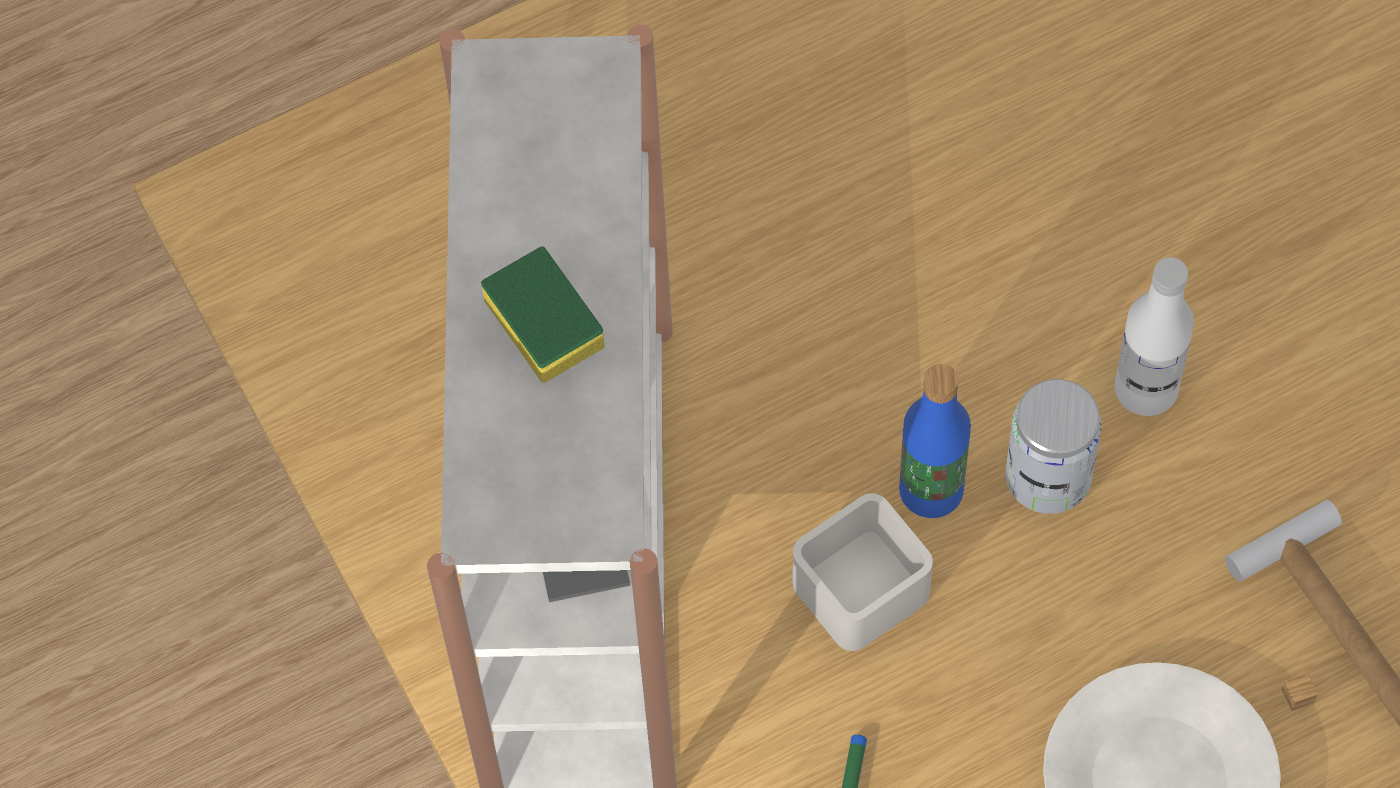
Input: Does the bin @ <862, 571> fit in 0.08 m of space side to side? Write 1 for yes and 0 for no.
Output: 0
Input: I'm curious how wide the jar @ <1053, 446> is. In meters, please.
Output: 0.08 m
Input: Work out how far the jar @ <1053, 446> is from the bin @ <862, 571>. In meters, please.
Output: roughly 0.22 m
